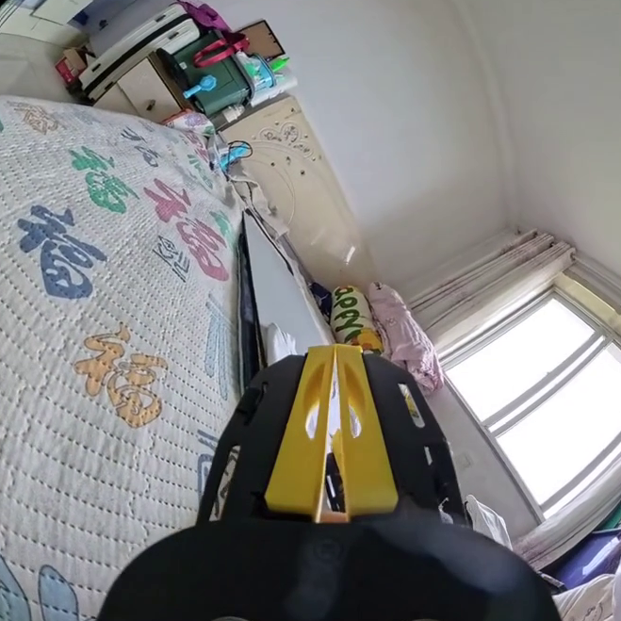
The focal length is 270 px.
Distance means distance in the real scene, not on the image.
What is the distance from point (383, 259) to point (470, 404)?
8.208ft

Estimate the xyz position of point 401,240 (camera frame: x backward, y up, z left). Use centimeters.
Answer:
(-388.4, 109.6, -138.5)

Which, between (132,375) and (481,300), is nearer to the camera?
(132,375)

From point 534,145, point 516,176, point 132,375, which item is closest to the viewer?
point 132,375

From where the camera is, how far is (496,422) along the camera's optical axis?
8.603 ft

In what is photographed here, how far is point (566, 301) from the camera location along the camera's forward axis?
2998mm

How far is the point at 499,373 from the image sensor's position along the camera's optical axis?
3052 mm

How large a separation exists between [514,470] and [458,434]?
77.2 cm

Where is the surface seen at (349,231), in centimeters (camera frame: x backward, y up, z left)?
(-359.7, 110.3, -52.2)

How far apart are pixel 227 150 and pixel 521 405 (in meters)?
4.247

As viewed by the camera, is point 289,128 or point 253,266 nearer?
point 253,266

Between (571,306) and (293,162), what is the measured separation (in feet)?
14.906

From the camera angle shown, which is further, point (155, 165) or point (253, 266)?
point (253, 266)

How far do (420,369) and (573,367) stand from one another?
7.680 ft

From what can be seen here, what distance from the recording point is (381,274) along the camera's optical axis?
13.603 feet

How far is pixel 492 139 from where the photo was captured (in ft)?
10.001

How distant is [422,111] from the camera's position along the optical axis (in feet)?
9.174

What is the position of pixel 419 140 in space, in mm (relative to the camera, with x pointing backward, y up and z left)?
(-3038, 2348, -1410)

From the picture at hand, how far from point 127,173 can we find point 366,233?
11.546ft

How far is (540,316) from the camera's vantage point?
3206mm

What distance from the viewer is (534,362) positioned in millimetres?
2813

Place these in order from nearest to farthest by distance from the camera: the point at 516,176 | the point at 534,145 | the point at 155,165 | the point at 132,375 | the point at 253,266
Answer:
the point at 132,375, the point at 155,165, the point at 253,266, the point at 534,145, the point at 516,176

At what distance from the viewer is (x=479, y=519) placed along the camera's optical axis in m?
1.009
